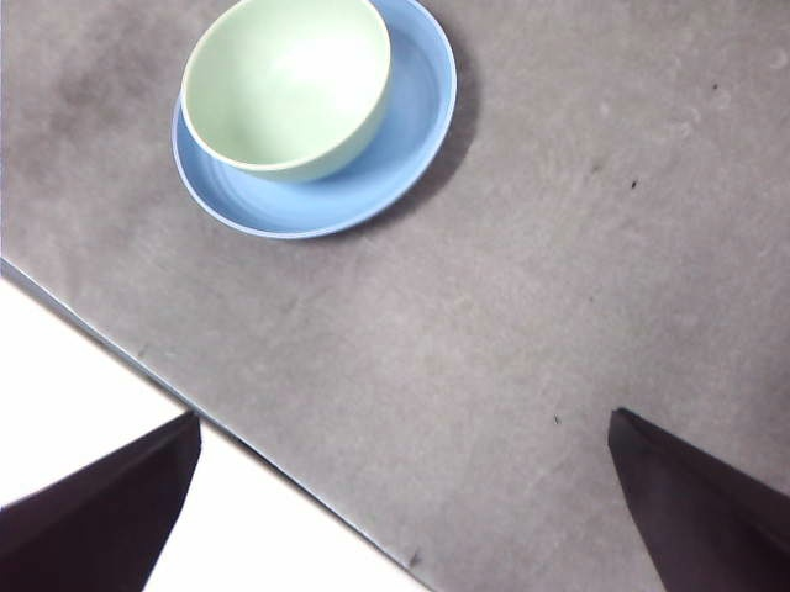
In the wrist camera image, the vertical offset of the bowl at pixel (285, 85) from the gripper's pointing line is 0.067 m up.
Compared with the fingertips, the bowl at pixel (285, 85) sits off to the side by 0.086 m left.
The axial distance from the jaws to the bowl at pixel (285, 85) is 0.324 m.
